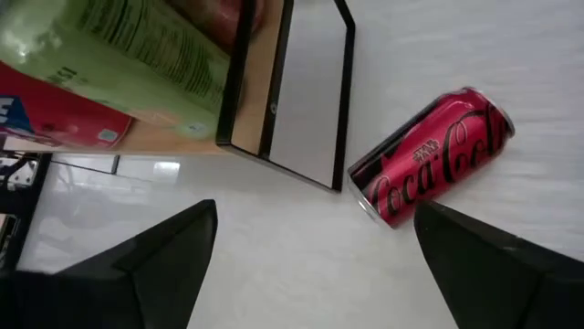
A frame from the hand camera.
Which side of the green can located at 119,50 is the red cola can located at 454,136 on, left or right?
(A) right (B) left
(A)
If the hand sits mid-frame, which side of it, right or left, has less room to spare because of the red cola can located at 454,136?
(A) left (B) right
(B)
If the camera's view of one object were obstructed by the other after lining them up, which would be getting obstructed, the red cola can located at 454,136 or the green can located at 119,50?
(A) the green can (B) the red cola can
(B)
If the two objects were slid sideways until they lined up along the camera's line of sight, which would block the other from view, the red cola can located at 454,136 or the green can located at 119,50?
(A) the red cola can (B) the green can
(B)
